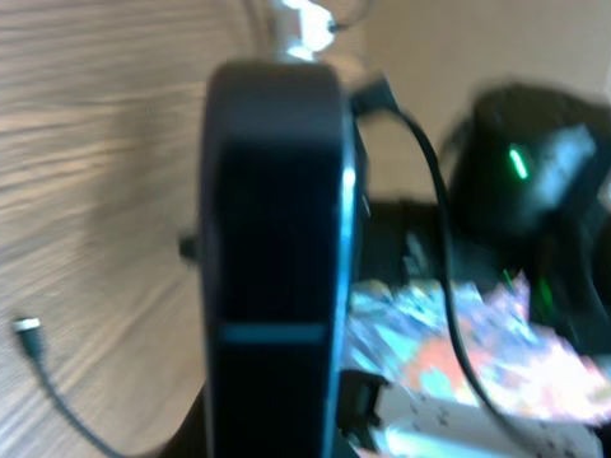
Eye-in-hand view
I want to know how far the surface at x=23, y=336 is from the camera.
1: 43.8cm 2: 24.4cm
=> 2: 24.4cm
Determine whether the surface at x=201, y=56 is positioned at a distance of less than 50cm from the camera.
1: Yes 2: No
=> 1: Yes
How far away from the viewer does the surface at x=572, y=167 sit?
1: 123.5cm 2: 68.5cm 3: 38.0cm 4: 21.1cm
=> 4: 21.1cm
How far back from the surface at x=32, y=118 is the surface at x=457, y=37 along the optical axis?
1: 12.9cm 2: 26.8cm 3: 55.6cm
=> 3: 55.6cm
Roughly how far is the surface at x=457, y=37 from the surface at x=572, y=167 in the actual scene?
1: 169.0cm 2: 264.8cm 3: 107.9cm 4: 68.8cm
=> 4: 68.8cm
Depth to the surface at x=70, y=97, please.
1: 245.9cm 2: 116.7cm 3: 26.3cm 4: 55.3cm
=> 3: 26.3cm
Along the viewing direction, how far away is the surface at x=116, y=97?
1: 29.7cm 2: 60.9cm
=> 1: 29.7cm
